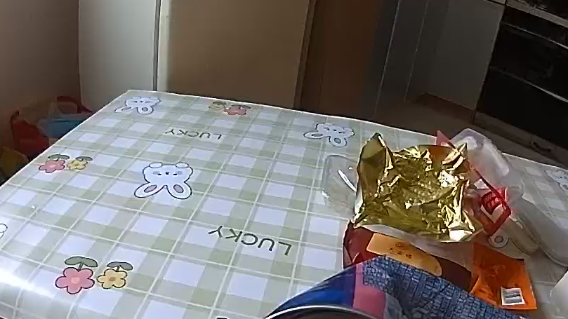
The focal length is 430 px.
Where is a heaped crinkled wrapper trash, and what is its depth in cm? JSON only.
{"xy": [415, 189], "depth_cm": 46.7}
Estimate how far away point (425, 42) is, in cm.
213.7
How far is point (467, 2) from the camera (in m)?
2.14
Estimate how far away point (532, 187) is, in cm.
72.0
